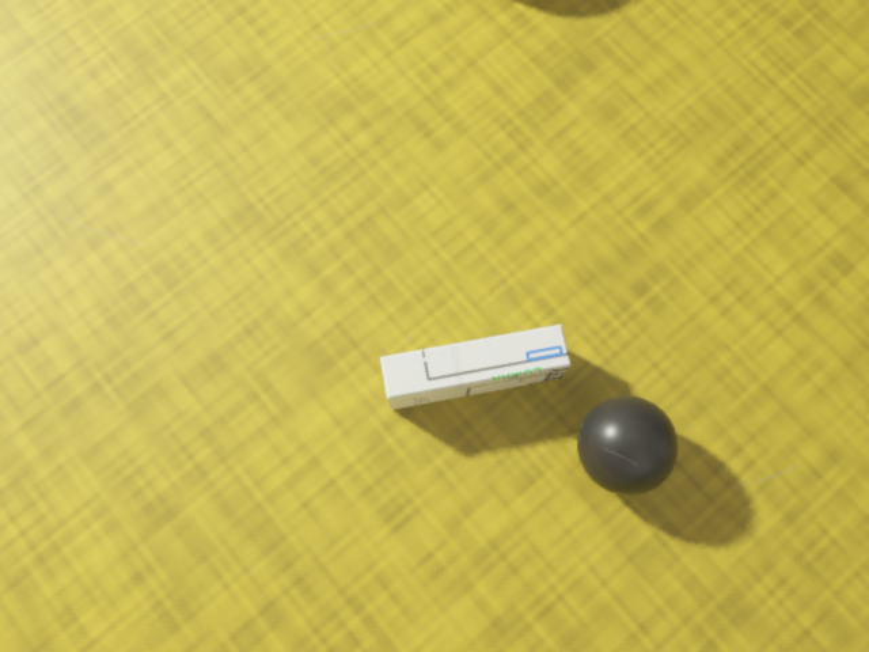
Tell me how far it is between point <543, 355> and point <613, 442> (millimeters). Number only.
44
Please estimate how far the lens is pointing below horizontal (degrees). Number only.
76
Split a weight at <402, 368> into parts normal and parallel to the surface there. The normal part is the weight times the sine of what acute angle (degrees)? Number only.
90
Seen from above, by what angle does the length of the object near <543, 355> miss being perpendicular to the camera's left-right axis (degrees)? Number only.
80
